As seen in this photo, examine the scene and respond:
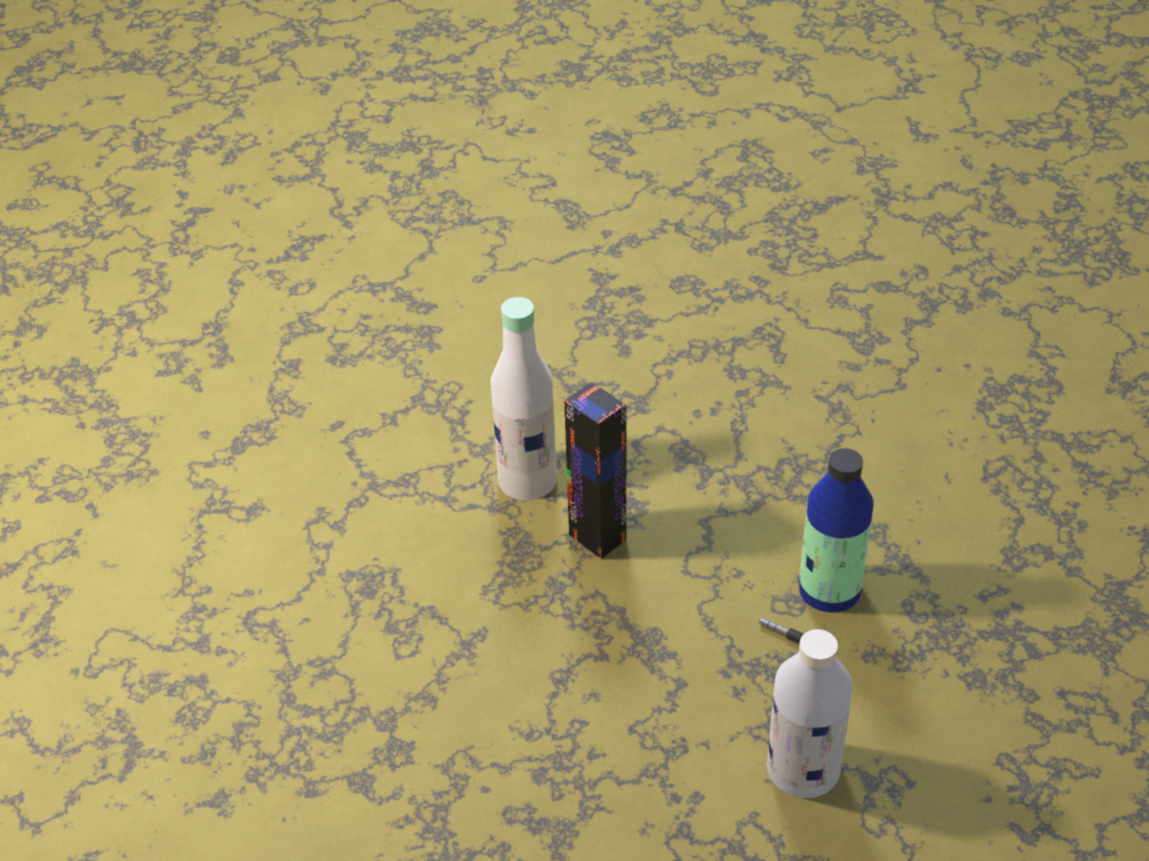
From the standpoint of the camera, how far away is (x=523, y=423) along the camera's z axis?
5.513ft

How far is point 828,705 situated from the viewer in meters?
1.414

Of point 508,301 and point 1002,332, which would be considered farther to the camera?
point 1002,332

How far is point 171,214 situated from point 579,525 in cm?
73.5

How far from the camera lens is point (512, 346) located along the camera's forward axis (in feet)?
5.354

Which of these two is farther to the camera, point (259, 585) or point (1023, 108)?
point (1023, 108)

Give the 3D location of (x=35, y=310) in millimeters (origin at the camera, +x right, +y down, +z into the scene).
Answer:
(-616, -138, 1985)

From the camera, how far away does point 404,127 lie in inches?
87.69

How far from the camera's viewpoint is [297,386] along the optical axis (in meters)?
1.885

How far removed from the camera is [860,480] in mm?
1554

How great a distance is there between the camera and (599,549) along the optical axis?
169.0cm

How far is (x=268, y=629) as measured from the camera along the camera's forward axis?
1645mm

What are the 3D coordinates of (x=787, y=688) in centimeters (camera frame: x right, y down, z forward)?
(17.5, 21.2, 142.3)

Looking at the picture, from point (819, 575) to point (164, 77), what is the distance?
121.5 centimetres

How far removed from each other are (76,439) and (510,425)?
0.488m

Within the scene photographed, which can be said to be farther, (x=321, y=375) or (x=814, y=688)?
(x=321, y=375)

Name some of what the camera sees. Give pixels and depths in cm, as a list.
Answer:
- box [596,469]: 161.4 cm

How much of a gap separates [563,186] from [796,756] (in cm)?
90.6
